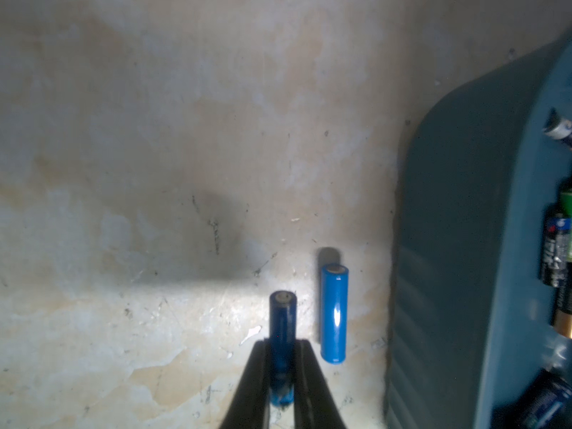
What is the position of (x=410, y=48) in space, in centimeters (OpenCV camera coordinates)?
(6.1, -7.6, 11.7)

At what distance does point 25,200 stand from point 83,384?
3.42 inches

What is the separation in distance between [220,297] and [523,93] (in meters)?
0.134

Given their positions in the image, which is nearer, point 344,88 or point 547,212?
point 344,88

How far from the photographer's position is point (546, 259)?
14.8 cm

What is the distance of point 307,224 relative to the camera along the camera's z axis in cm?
12.4

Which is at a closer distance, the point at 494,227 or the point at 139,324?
the point at 494,227

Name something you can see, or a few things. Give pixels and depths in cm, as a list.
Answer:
- dark blue battery (282,319): 8.3 cm
- box wall (455,260): 8.6 cm

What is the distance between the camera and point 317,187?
12.1 cm

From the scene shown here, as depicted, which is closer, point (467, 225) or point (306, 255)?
point (467, 225)

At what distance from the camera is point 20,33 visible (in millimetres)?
93

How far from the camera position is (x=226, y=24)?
0.103 m

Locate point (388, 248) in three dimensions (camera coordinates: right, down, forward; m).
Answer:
(0.058, 0.018, 0.134)

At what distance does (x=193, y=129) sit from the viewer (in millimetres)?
108

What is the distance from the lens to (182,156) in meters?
0.109

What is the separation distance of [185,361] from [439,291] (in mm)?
126

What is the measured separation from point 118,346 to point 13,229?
0.067 metres

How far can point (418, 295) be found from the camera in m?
0.109
